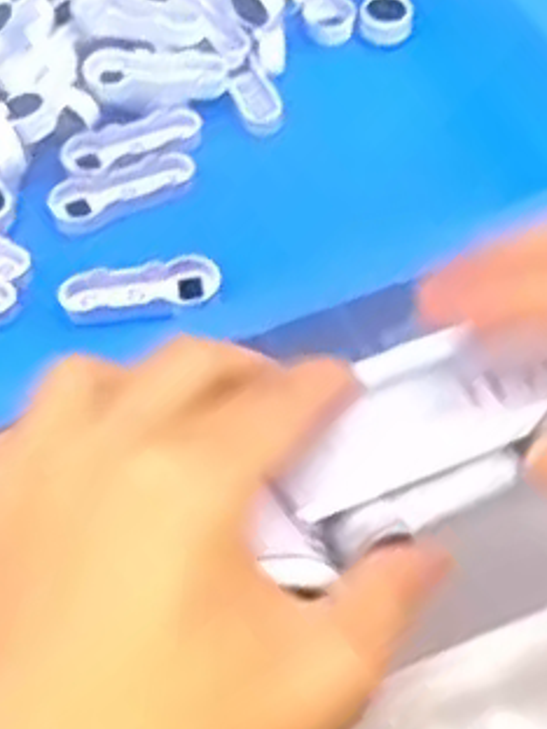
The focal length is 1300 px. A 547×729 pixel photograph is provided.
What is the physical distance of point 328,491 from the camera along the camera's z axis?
303mm

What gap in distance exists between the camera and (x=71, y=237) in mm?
433

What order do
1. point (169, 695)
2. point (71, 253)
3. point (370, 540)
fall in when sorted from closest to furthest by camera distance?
point (169, 695) → point (370, 540) → point (71, 253)

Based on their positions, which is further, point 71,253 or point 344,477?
point 71,253

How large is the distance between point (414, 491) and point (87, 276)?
0.157m

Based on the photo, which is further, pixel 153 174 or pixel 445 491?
pixel 153 174

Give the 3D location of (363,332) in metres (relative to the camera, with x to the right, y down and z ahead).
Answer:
(0.029, -0.010, 0.416)

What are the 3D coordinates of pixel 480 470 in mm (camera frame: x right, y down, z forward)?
(49, 25, 307)

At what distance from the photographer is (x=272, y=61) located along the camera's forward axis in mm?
474

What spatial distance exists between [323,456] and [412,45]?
0.228m

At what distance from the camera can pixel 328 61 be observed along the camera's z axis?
483mm

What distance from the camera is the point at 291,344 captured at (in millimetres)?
412

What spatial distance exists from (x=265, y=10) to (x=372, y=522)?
0.759ft

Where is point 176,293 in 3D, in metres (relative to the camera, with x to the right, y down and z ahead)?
(-0.031, -0.023, 0.419)

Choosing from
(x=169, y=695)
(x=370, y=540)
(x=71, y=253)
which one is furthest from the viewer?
(x=71, y=253)

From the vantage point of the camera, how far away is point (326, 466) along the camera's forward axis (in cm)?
30.5

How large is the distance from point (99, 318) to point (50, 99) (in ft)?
0.286

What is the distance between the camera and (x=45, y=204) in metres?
0.439

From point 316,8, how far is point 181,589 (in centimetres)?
30.6

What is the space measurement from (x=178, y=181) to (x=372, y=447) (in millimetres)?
169

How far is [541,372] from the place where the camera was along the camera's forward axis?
0.317 m

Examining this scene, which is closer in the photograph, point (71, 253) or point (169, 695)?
point (169, 695)

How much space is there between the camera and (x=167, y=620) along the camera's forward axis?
247 millimetres
